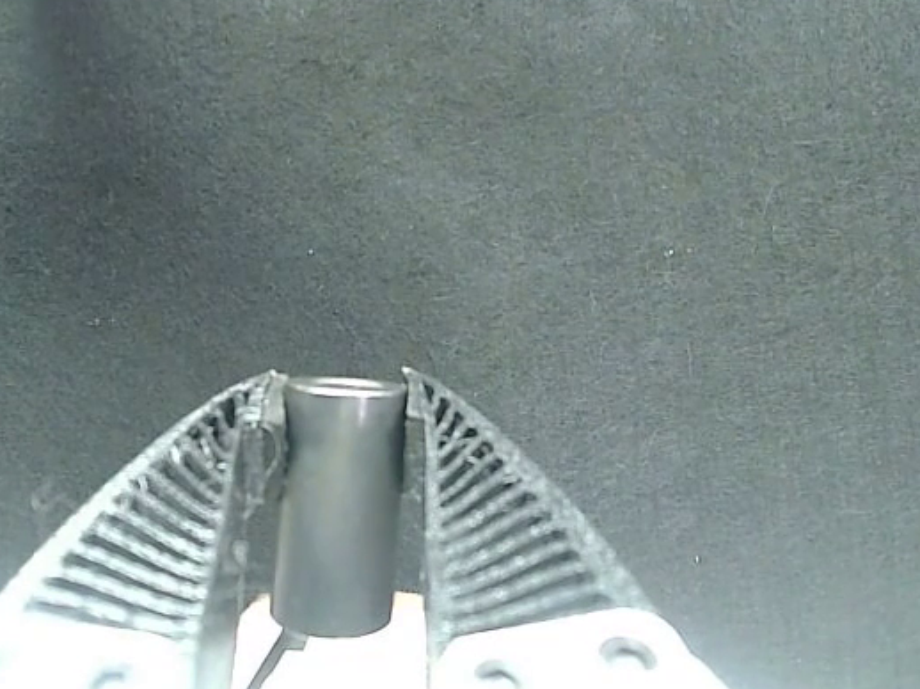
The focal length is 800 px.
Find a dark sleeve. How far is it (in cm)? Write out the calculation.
Pixel: (338, 508)
Endpoints: (332, 637), (347, 378)
Span in the image = √((347 − 332)² + (637 − 378)²) = 259 px
Physical span ≈ 3.9 cm
Distance from the camera = focal length × physical span ÷ span in the image = 800 × 3.9 ÷ 259 = 12.0 cm
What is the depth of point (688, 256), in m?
0.242
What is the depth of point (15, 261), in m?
0.249
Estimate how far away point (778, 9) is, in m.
0.249
